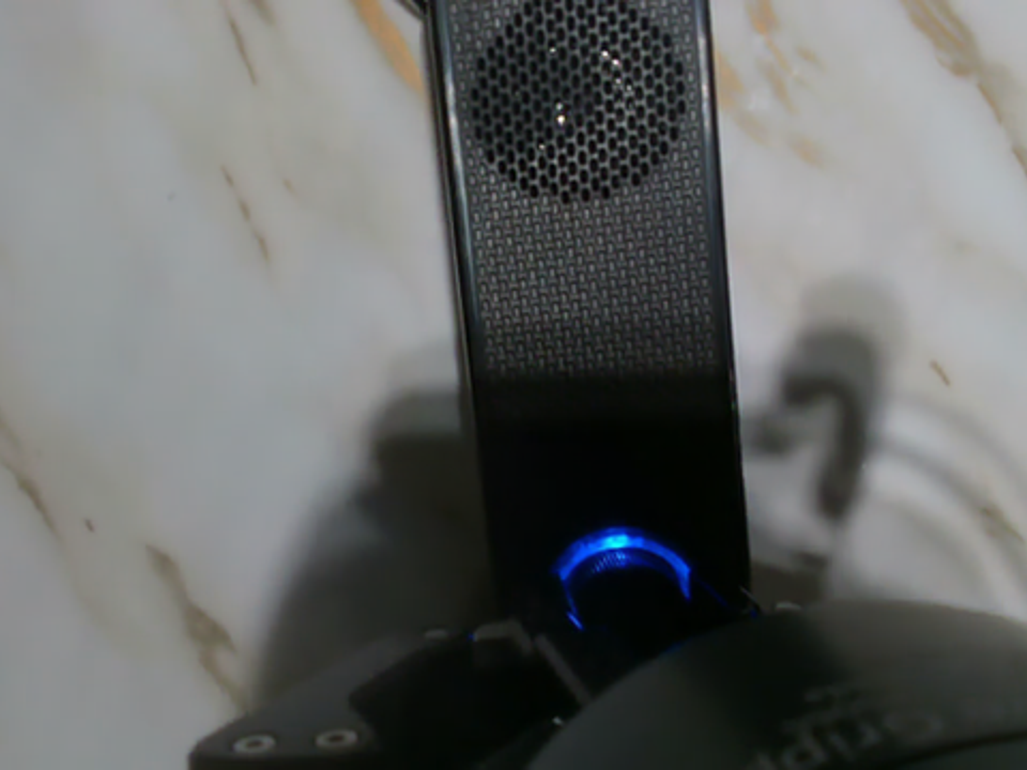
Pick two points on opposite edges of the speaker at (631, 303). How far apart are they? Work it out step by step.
Actual size ≈ 5.8 cm
Edges: (461, 316), (726, 296)
Size in pixels = √((726 - 461)² + (316 - 296)²) = 266 px
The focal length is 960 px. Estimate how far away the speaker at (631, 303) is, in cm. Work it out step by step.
Distance = focal length · actual size / size in pixels = 960 · 5.8 / 266 = 20.9 cm
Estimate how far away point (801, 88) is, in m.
0.26
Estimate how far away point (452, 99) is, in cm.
21.0
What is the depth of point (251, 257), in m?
0.27
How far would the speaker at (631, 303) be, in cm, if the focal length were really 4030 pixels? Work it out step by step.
Distance = focal length · actual size / size in pixels = 4030 · 5.8 / 266 = 87.9 cm
